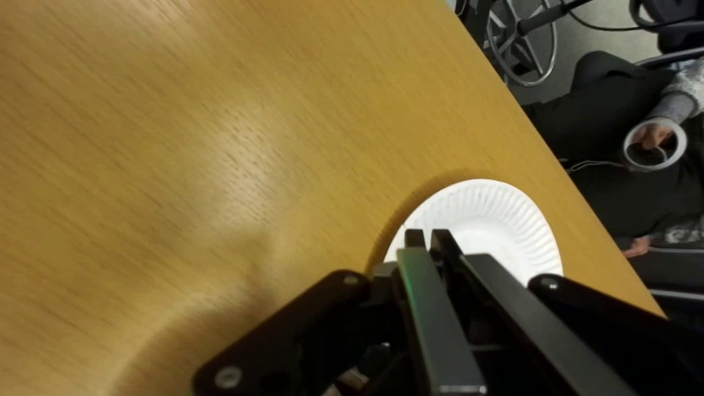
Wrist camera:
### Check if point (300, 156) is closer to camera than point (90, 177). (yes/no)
No

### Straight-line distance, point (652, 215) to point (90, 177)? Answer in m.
1.144 m

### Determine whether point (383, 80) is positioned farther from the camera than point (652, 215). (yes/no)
No

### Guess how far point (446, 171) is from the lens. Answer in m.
0.323 m

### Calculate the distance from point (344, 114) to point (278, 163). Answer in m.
0.060 m

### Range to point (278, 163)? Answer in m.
0.243 m

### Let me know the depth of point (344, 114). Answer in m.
0.271 m

